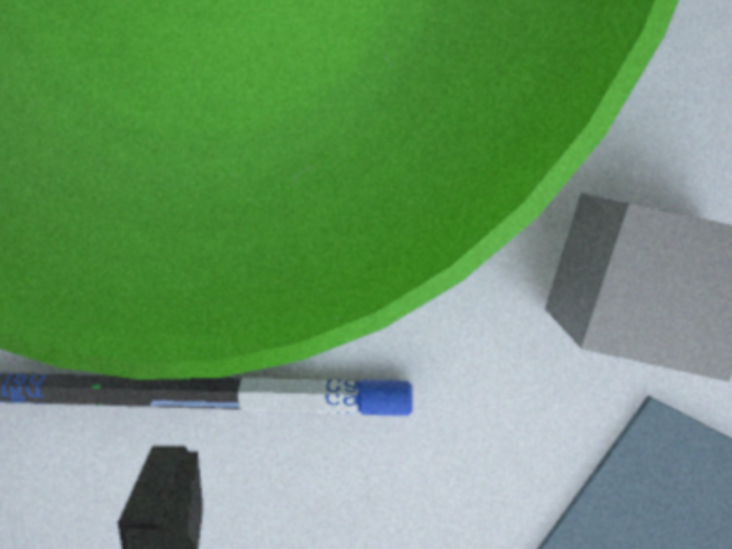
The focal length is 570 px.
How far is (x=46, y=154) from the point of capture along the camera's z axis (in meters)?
0.116

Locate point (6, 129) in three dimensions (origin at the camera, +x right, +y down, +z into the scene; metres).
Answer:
(-0.074, -0.030, 0.115)

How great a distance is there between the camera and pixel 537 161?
3.43 inches

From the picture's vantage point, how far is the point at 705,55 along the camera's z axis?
0.117 m

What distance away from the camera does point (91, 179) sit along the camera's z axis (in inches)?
4.61

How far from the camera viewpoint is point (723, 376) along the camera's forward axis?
0.337ft

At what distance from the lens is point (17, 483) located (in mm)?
146

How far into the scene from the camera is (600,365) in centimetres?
13.1

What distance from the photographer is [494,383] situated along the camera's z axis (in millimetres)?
133

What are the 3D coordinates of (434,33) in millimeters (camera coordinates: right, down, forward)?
(13, -45, 109)
